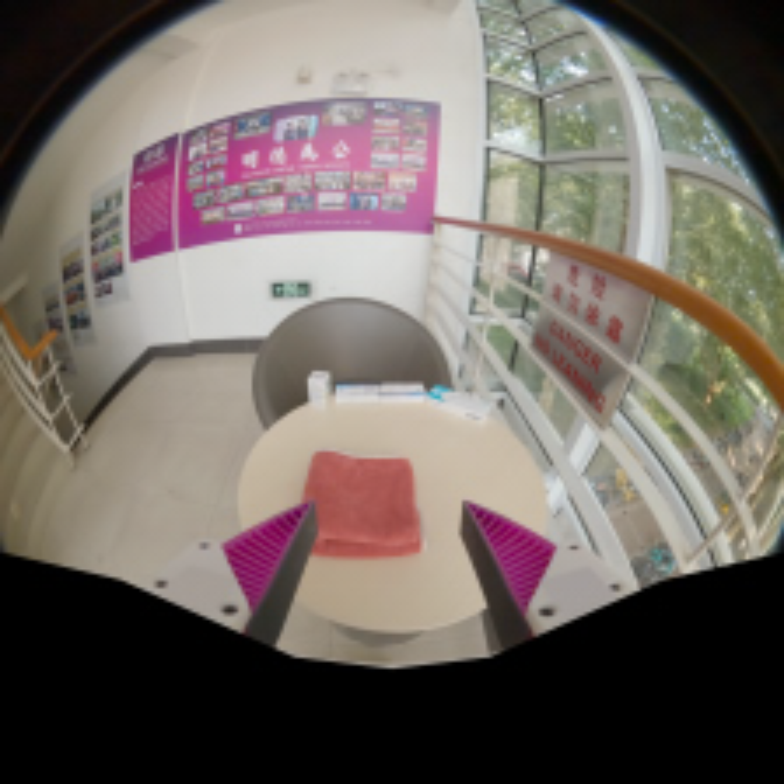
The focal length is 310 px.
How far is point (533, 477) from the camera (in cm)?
55.5
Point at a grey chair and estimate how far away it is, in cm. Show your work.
Position in the image: (348, 348)
Endpoints: (254, 372), (428, 331)
Apparent size = √((428 − 254)² + (372 − 331)²) = 179 px
Actual size ≈ 75.3 cm
Distance = focal length × actual size / apparent size = 310 × 75.3 / 179 = 130.4 cm
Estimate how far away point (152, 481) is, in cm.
126.7
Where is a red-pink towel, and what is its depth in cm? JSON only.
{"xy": [362, 505], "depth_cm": 45.3}
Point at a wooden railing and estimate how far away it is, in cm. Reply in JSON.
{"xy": [628, 267], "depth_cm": 40.6}
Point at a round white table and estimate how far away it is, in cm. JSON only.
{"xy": [281, 456], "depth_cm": 57.7}
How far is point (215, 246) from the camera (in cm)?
205.9
